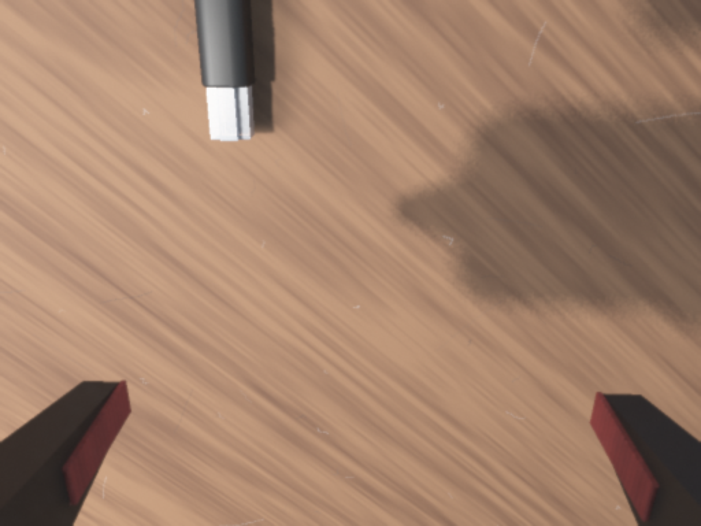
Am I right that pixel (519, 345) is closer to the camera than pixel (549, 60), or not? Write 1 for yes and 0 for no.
0
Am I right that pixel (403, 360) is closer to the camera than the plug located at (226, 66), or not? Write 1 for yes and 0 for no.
0
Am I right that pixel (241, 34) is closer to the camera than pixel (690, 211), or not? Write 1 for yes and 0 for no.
1
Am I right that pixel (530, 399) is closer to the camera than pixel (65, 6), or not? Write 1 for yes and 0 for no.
0
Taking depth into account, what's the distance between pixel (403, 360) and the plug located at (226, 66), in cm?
11.6 centimeters.
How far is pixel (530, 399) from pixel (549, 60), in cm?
11.8 centimeters.
